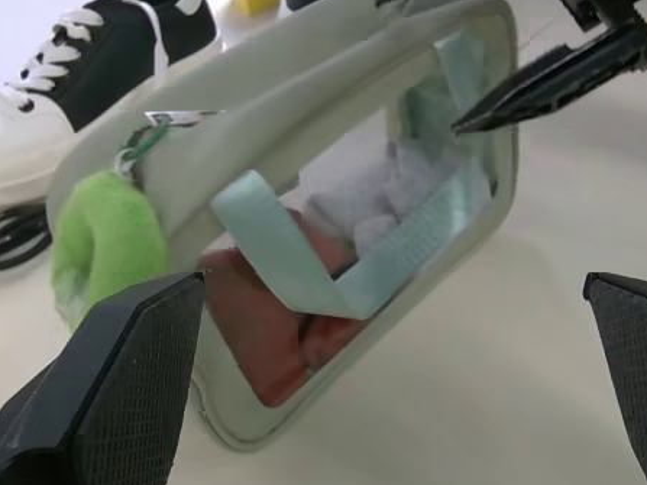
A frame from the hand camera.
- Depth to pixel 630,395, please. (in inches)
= 3.4
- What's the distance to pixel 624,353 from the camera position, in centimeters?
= 8.7
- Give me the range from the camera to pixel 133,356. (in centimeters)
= 7.1
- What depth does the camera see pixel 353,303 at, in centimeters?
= 27.1
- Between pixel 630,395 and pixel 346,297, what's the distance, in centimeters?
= 18.4
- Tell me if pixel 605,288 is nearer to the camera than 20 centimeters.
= yes
